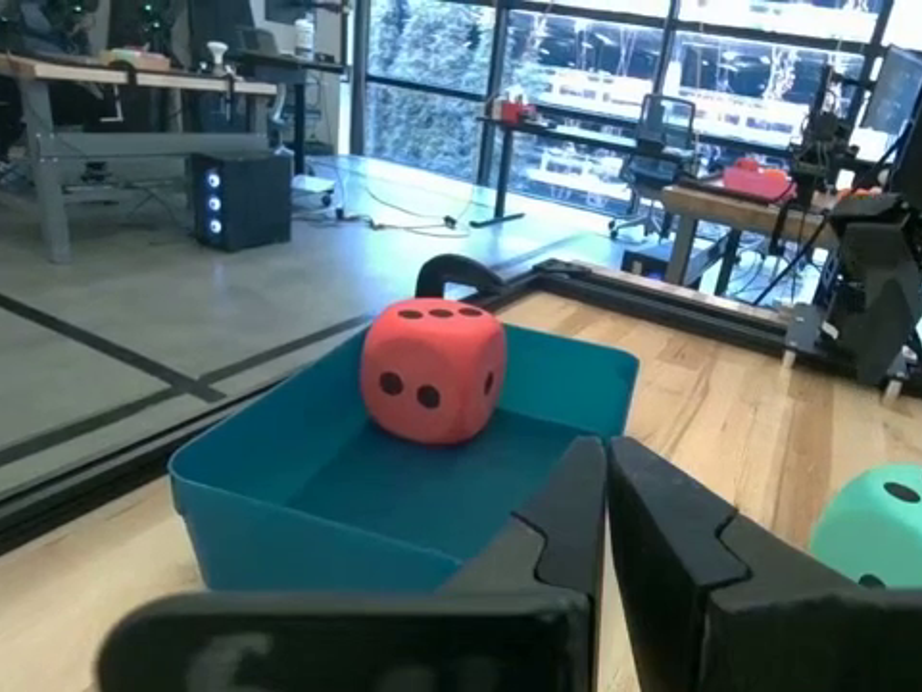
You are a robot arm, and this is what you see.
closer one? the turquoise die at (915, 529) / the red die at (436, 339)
The turquoise die

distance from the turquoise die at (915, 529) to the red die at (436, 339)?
Around 27.9 cm

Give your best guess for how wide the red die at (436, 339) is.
Around 9.9 cm

